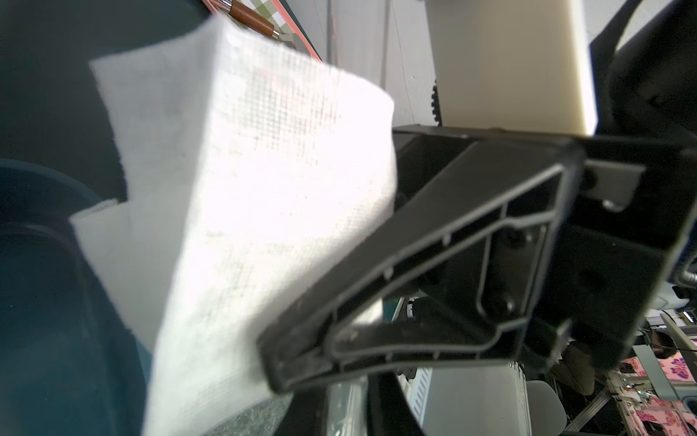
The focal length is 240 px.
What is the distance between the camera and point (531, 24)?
0.067 metres

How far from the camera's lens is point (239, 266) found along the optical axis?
0.053 metres

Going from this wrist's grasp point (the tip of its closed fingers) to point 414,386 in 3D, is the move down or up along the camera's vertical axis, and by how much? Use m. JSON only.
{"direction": "down", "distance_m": 0.220}

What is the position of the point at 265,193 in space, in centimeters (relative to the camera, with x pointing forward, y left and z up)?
(5.3, 1.7, 0.3)

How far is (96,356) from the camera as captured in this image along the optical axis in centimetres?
17.7

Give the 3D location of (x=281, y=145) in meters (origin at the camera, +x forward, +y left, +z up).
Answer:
(0.052, 0.014, 0.013)

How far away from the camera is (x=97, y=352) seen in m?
0.178

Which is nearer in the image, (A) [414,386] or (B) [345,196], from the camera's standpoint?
(B) [345,196]

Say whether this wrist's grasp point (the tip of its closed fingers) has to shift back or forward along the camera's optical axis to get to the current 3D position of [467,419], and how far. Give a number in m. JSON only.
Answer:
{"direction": "forward", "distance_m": 0.378}

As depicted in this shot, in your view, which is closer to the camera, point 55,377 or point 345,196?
point 345,196

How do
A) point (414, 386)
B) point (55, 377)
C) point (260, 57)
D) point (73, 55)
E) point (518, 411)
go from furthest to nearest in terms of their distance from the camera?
point (518, 411), point (414, 386), point (73, 55), point (55, 377), point (260, 57)

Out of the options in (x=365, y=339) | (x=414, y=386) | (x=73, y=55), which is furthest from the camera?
(x=414, y=386)

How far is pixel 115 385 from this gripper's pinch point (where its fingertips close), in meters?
0.194

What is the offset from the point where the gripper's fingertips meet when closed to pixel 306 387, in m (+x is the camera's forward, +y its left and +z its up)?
(-0.035, 0.009, 0.010)

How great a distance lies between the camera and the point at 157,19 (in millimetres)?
326

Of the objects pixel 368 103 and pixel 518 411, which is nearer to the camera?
pixel 368 103

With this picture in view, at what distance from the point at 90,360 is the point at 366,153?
24.7 cm

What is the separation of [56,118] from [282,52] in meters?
0.297

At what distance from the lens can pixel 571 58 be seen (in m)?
0.065

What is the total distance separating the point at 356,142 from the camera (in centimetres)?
6.1

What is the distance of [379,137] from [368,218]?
0.066 ft

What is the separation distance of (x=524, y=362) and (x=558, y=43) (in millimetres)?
95

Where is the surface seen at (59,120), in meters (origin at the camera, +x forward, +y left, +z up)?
(0.215, 0.252, 0.073)

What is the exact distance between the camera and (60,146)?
209mm

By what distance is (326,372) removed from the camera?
64 millimetres

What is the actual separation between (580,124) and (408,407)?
0.089 meters

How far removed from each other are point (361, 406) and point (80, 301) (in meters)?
0.226
